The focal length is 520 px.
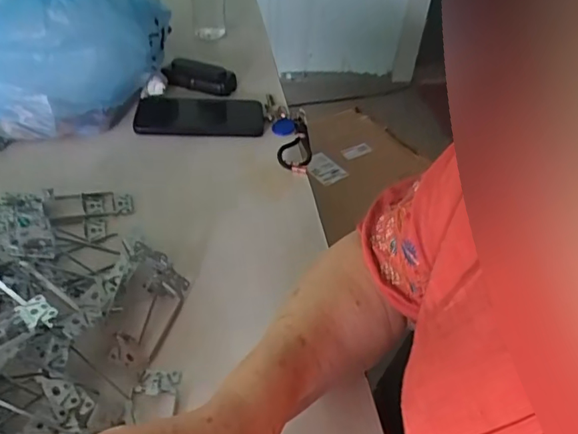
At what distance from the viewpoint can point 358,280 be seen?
40.3 cm

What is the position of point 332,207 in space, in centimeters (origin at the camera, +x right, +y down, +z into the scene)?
(10.0, -2.1, 121.2)

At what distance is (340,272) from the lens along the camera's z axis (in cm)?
41.6

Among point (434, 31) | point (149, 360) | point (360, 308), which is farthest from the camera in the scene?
point (434, 31)

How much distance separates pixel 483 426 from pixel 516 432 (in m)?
0.016

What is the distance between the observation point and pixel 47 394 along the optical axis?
373 millimetres

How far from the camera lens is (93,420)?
1.208 ft

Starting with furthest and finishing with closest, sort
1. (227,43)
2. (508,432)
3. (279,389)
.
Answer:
1. (227,43)
2. (279,389)
3. (508,432)

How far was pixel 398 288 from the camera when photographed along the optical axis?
1.314 ft

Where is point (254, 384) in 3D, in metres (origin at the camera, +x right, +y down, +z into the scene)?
(-0.020, 0.098, 0.304)

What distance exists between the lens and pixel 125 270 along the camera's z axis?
0.455 meters

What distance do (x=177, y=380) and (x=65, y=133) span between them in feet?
1.204

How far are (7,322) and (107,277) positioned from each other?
9.2 centimetres

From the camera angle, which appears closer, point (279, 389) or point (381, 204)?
point (279, 389)

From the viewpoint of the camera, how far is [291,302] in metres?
0.390

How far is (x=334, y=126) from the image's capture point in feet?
4.282

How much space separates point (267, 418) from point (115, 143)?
1.522ft

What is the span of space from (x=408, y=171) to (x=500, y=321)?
1.067m

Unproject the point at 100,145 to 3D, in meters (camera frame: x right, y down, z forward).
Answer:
(-0.236, -0.089, 0.652)

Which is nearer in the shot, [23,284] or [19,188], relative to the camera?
[23,284]

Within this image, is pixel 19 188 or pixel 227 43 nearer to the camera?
pixel 19 188

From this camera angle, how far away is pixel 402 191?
0.431m

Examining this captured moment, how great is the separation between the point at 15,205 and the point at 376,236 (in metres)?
0.385
